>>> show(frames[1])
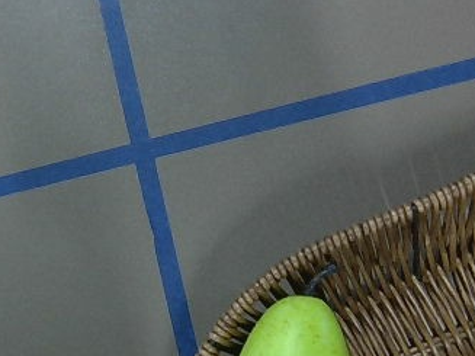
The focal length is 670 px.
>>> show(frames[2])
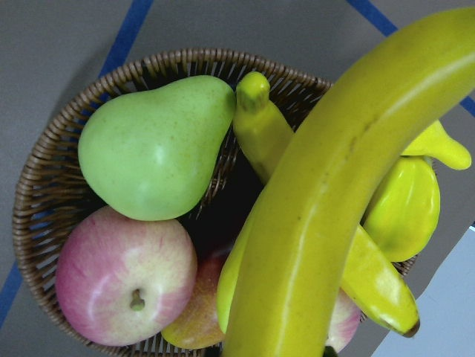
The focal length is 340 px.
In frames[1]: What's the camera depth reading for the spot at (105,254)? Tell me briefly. Around 34.6 cm.
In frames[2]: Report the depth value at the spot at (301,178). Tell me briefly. Close to 10.4 cm.
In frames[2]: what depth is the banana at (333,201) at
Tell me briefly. 10.2 cm, roughly.
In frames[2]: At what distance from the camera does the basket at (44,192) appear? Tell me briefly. 20.3 cm, roughly.
